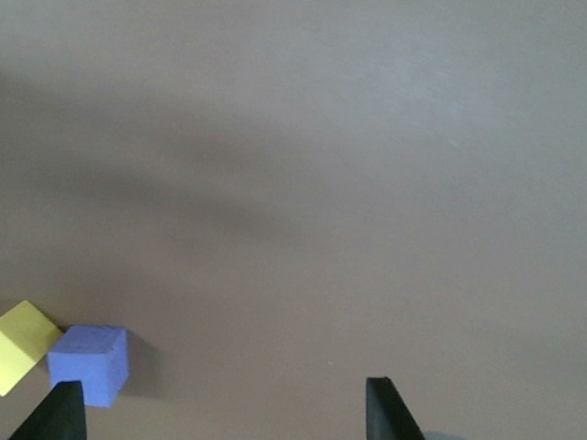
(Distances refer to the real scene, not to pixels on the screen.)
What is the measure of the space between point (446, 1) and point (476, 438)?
0.444 meters

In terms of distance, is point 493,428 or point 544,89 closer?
point 544,89

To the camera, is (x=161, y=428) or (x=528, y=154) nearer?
(x=528, y=154)

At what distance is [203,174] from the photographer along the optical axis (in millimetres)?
471

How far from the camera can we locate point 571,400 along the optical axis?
1.695 feet

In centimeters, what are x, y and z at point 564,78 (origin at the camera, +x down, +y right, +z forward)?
(-12.5, 23.9, 43.8)

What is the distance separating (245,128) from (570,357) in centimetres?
39.9

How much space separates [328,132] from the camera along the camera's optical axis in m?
0.456

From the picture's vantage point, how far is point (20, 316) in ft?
1.599

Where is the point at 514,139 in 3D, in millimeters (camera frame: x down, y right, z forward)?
(-74, 202, 453)

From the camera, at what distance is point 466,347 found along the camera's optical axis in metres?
0.507

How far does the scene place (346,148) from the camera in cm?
46.0

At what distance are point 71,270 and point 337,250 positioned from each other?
0.285 metres

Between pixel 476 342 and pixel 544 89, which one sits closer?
pixel 544 89

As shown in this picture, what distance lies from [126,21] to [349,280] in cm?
33.3

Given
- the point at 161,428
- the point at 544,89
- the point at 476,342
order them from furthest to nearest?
1. the point at 161,428
2. the point at 476,342
3. the point at 544,89

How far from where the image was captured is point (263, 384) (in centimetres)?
52.8

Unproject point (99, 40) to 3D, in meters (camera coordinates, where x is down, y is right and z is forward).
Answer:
(-0.172, -0.186, 0.441)

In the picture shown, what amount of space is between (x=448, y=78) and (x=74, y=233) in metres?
0.401

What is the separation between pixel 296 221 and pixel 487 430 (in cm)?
30.7

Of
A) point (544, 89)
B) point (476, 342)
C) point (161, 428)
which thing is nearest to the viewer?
point (544, 89)

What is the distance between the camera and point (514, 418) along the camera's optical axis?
1.723ft

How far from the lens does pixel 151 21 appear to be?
436mm
